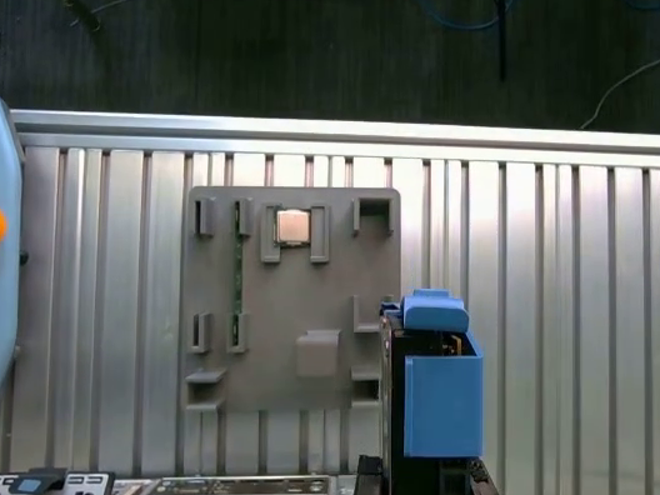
Any idea how wide the grey fixture tray is?

19.3 centimetres

